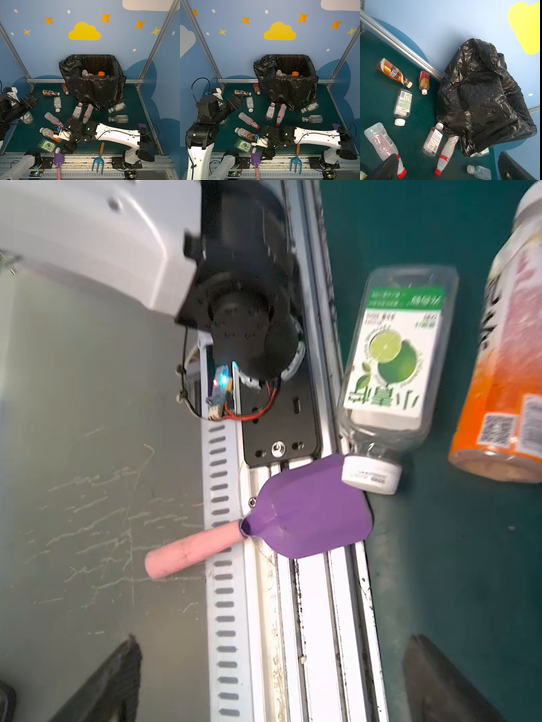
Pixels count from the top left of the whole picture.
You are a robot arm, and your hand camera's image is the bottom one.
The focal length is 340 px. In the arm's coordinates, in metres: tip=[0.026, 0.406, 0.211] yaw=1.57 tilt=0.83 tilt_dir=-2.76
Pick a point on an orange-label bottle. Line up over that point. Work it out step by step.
Orange-label bottle: pixel (523, 355)
Where the gripper would land: (352, 604)
Gap right in the image ≈ 0.122 m
Gap up in the image ≈ 0.140 m
Image right, in the arm's axes = (cos(yaw), sin(yaw)) = (cos(1.57), sin(1.57)) = (0.001, 1.000)
Image up, in the arm's axes = (-sin(yaw), cos(yaw)) = (-1.000, 0.001)
Move = gap right · image right + gap up · image up = 0.122 · (0.001, 1.000) + 0.140 · (-1.000, 0.001) = (-0.140, 0.122) m
Target = tip + move = (0.026, 0.406) + (-0.140, 0.122) = (-0.114, 0.528) m
Distance to move = √((-0.140)² + 0.122²) = 0.186 m
Lined up to begin with (within 0.02 m)? 0.186 ≥ 0.02, so no
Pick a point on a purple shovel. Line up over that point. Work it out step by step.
Purple shovel: pixel (310, 514)
Where the gripper would land: (352, 604)
Gap right in the image ≈ -0.024 m
Gap up in the image ≈ 0.065 m
Image right, in the arm's axes = (cos(yaw), sin(yaw)) = (cos(1.57), sin(1.57)) = (0.001, 1.000)
Image up, in the arm's axes = (-sin(yaw), cos(yaw)) = (-1.000, 0.001)
Move = gap right · image right + gap up · image up = -0.024 · (0.001, 1.000) + 0.065 · (-1.000, 0.001) = (-0.065, -0.024) m
Target = tip + move = (0.026, 0.406) + (-0.065, -0.024) = (-0.039, 0.382) m
Distance to move = √((-0.065)² + (-0.024)²) = 0.069 m
Lined up to begin with (within 0.02 m)? 0.069 ≥ 0.02, so no
